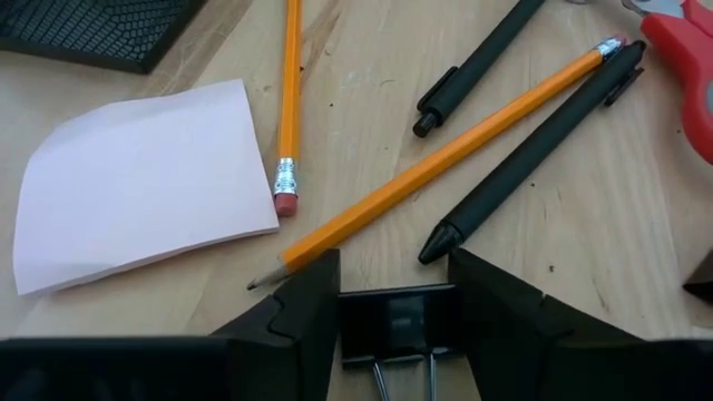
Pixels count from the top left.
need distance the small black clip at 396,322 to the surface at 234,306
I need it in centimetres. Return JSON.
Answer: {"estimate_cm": 4.4}
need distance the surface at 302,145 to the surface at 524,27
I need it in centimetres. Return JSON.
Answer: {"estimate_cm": 11.4}
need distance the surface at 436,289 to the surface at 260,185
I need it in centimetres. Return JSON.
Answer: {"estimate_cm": 6.3}
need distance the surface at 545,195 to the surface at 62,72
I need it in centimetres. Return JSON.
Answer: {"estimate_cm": 18.6}
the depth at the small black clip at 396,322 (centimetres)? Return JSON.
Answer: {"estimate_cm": 9.0}
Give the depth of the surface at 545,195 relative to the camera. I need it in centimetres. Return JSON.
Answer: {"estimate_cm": 11.6}
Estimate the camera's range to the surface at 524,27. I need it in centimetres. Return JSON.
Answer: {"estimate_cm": 15.7}
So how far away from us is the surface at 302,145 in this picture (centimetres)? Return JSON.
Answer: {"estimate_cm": 12.5}
